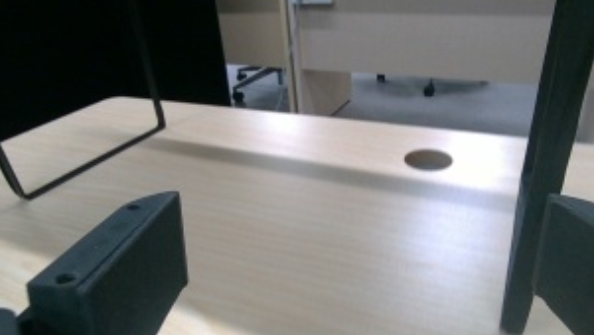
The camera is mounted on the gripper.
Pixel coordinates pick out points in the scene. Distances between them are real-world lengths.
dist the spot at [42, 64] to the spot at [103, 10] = 239 millimetres.
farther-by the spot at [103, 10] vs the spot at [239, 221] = 908 millimetres.
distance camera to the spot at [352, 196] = 414 millimetres.
